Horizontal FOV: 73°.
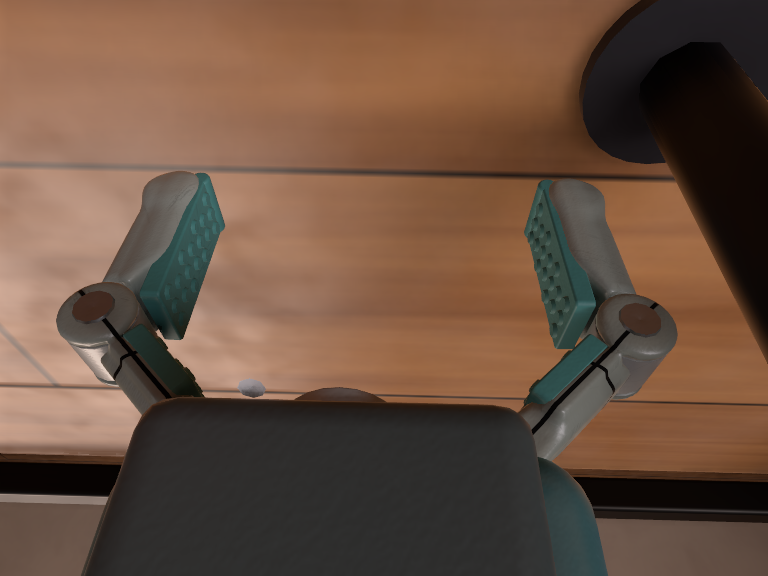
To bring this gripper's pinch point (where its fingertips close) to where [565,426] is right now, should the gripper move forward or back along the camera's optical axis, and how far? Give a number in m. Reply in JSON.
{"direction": "back", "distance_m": 0.040}

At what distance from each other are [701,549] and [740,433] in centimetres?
401.4

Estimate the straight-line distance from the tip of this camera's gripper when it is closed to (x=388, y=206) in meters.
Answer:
0.035

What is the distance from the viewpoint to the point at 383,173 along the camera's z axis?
14.4 cm

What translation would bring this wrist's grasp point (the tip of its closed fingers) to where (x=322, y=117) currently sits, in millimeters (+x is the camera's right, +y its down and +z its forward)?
(-13, -23, 12)

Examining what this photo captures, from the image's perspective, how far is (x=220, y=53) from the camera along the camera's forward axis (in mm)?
119

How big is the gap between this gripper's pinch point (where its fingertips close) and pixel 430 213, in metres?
0.040

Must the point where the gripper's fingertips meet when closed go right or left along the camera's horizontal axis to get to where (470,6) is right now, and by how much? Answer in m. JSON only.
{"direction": "right", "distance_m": 0.020}

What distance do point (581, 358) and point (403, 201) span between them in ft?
0.268

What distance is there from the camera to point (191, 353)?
0.220 meters

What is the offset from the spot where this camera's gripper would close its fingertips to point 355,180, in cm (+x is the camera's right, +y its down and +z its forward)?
(-0.6, -1.0, 2.8)

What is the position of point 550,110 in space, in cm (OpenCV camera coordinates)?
(4.1, -4.3, 12.8)

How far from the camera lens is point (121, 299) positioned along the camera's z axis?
90mm

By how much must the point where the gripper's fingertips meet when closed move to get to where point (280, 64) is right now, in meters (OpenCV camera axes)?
(-0.022, -0.031, 0.002)

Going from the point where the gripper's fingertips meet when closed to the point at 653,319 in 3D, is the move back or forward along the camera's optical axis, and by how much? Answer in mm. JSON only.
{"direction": "back", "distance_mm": 32}

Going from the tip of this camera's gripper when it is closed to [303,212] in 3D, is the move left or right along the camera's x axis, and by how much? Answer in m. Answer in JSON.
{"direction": "left", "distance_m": 0.022}

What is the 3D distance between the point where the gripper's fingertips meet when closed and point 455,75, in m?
0.035

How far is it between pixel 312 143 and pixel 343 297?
0.215 feet

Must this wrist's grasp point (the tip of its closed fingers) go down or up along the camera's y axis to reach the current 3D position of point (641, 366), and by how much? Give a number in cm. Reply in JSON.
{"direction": "down", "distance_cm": 3.3}

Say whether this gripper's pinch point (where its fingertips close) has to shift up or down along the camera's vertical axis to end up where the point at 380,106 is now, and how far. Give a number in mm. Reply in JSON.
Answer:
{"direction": "up", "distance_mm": 25}
